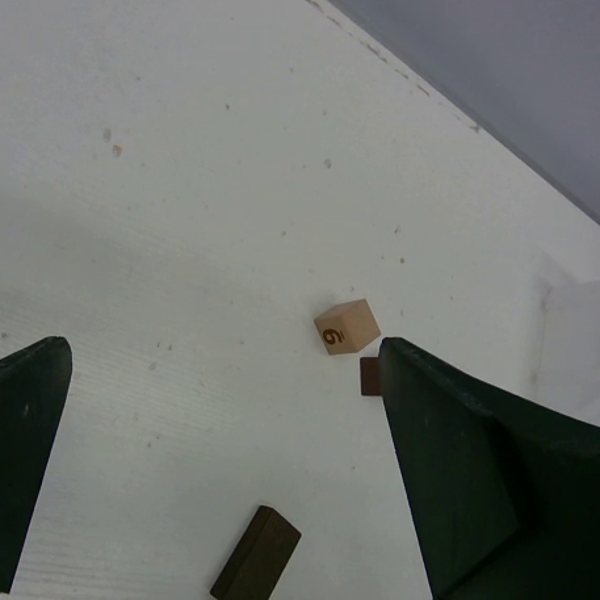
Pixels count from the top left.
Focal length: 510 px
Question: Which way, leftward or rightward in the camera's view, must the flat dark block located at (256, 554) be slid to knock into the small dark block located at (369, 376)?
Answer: Rightward.

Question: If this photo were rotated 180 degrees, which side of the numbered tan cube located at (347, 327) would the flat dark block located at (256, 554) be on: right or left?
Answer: Right.

